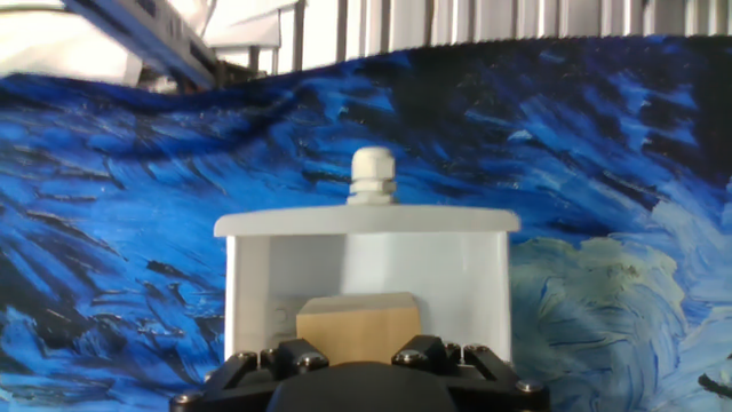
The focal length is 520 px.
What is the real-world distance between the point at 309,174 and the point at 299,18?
14.2cm

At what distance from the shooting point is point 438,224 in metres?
0.277

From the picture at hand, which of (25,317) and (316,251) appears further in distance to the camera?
(25,317)

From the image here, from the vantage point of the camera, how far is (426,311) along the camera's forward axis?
34.9 centimetres

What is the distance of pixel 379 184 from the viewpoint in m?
0.300

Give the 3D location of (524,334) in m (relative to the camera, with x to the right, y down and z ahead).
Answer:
(0.138, 0.118, 0.461)

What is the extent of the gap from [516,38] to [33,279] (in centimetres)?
48.0

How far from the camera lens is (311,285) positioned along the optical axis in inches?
13.91

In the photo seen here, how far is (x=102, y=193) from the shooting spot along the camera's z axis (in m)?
0.458

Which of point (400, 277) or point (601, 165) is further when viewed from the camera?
point (601, 165)

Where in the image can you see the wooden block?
[357, 327]

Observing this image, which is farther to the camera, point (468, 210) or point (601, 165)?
point (601, 165)

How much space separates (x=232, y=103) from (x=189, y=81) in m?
0.064

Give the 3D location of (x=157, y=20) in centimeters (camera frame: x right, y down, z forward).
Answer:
(-12.4, -10.6, 30.2)

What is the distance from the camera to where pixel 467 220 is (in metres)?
0.278

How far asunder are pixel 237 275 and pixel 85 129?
0.273 meters

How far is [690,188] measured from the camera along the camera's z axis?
18.41 inches

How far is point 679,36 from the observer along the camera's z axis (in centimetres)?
47.3
